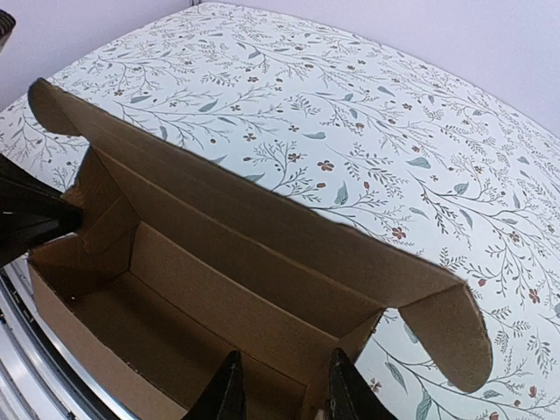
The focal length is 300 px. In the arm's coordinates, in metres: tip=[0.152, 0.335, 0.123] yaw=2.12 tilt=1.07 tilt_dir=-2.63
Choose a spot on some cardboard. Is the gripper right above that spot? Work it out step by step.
Cardboard: pixel (189, 266)
Where the gripper would land: (274, 381)
Error right in the picture ~ -0.060 m
Error up in the picture ~ 0.073 m
Picture right, in the arm's axes = (cos(yaw), sin(yaw)) = (cos(2.12), sin(2.12)) = (-0.522, 0.853)
Picture up, in the arm's axes = (-sin(yaw), cos(yaw)) = (-0.853, -0.522)
Move = error right * picture right + error up * picture up = -0.060 * (-0.522, 0.853) + 0.073 * (-0.853, -0.522) = (-0.031, -0.089) m
New position = tip + move = (0.152, 0.335) + (-0.031, -0.089) = (0.121, 0.246) m
Distance to move = sqrt((-0.031)**2 + (-0.089)**2) = 0.094 m
Lined up (within 0.02 m)? 0.094 >= 0.02, so no
